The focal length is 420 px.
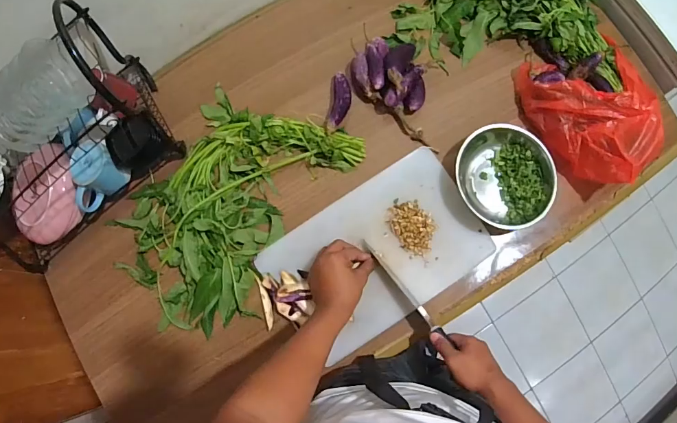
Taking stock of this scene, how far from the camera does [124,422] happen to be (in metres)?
0.693

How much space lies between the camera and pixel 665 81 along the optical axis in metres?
0.724

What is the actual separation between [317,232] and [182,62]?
1.530 feet

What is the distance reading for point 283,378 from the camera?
44.8cm

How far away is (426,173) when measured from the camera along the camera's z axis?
0.734m

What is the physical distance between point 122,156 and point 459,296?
64.0 cm

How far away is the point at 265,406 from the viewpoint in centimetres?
40.1

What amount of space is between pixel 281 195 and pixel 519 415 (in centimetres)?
52.3

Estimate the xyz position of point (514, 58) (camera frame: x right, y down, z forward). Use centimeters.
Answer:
(35.0, -32.0, 76.6)

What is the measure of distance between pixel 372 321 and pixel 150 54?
70.2 cm

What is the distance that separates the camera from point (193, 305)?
2.312 ft

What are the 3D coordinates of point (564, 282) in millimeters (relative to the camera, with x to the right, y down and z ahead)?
(829, 244, 1372)

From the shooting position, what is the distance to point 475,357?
56.7 centimetres

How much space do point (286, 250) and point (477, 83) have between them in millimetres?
476

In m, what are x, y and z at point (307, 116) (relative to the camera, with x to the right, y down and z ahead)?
(-0.056, -0.168, 0.736)

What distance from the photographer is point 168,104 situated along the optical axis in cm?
78.8

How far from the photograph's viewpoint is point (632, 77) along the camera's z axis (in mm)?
646

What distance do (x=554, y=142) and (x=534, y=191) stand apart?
107mm
